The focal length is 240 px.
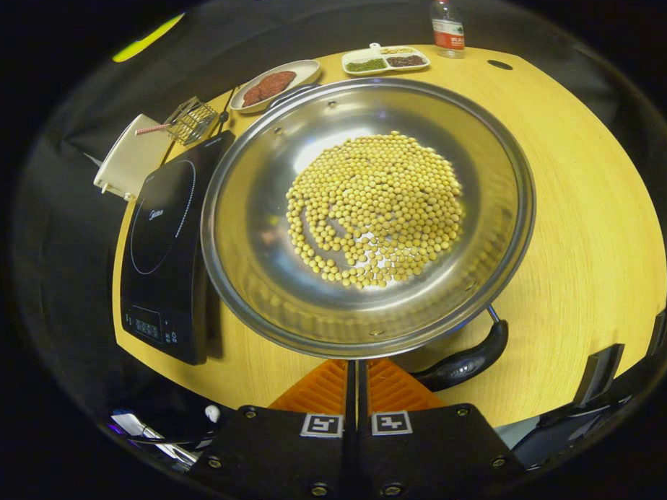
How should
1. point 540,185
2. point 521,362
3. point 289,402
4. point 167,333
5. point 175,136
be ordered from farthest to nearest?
point 175,136, point 167,333, point 540,185, point 521,362, point 289,402

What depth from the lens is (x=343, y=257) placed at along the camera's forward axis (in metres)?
0.196

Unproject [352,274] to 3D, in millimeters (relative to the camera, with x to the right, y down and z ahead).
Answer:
(16, 23, 188)

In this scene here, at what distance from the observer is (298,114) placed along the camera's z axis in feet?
0.670

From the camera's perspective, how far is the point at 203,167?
0.255 m

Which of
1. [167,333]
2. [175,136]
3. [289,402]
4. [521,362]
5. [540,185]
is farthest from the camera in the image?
[175,136]

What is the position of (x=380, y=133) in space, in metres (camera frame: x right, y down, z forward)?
(0.047, -0.140, 0.211)

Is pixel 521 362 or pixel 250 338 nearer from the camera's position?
pixel 521 362

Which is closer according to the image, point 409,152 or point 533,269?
point 533,269

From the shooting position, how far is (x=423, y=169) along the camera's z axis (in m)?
0.190

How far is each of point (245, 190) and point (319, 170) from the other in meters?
0.078

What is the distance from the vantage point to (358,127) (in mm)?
215

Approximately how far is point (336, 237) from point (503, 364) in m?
0.204

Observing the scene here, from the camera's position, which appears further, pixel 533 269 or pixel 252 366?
pixel 252 366

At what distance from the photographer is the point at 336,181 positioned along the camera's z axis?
8.38 inches

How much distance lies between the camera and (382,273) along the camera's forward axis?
0.180m

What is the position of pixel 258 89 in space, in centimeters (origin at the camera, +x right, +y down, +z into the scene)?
(-16.3, -37.2, 34.4)

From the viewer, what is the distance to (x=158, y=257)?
0.801 feet

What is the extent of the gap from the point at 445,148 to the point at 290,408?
0.814ft

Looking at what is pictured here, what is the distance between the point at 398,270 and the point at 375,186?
88mm

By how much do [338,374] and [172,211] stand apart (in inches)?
11.78

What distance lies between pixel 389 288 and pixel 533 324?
14.3 cm

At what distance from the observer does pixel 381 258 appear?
0.605 feet
